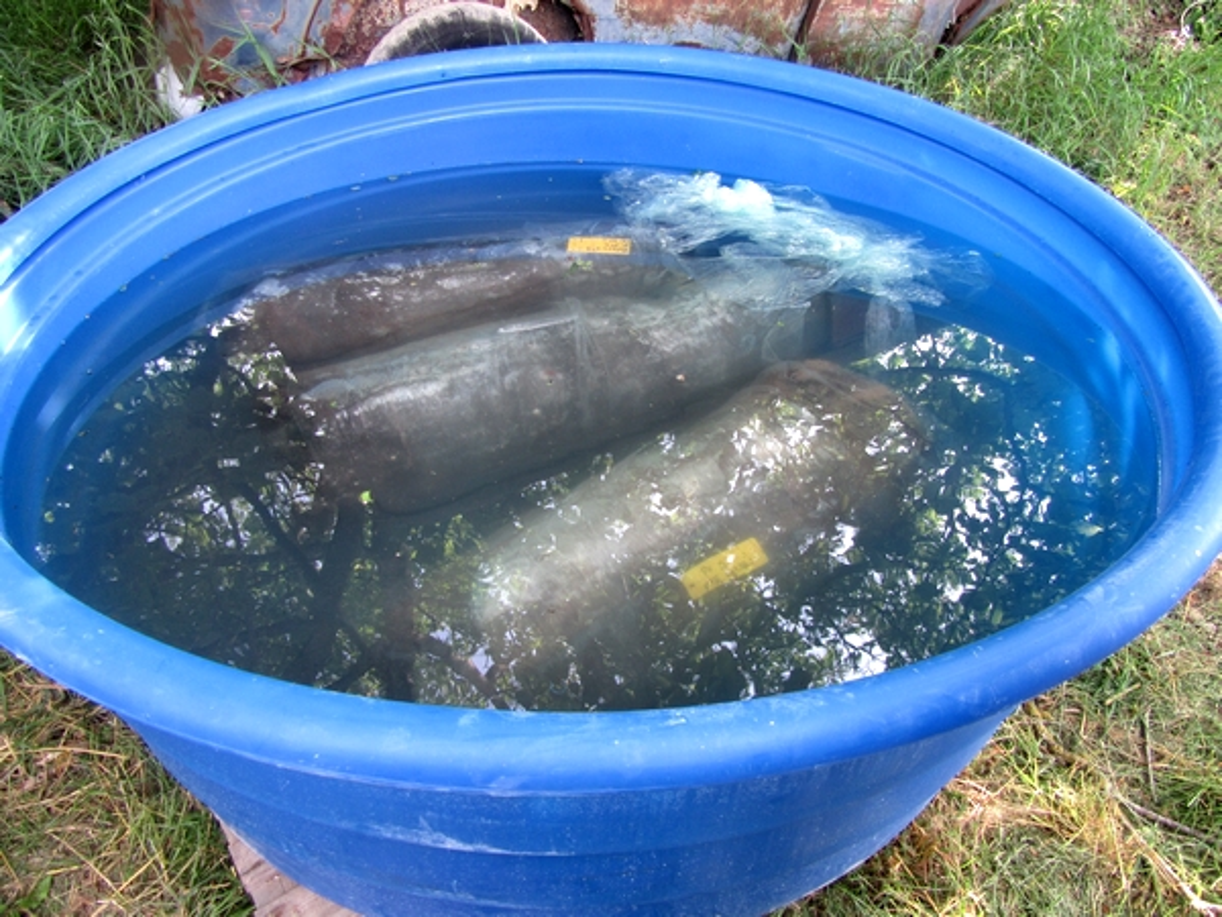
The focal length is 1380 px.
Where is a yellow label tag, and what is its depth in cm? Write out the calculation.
Position in the image: (724, 567)
Edge pixels: (685, 587), (762, 549)
Span in pixels = sqrt((762 - 685)^2 + (587 - 549)^2) = 86 px
True span: about 9.0 cm
Depth = focal length * true span / span in pixels = 1380 * 9.0 / 86 = 144.4 cm
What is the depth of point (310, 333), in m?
1.67
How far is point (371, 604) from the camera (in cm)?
139.5
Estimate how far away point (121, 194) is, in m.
1.50
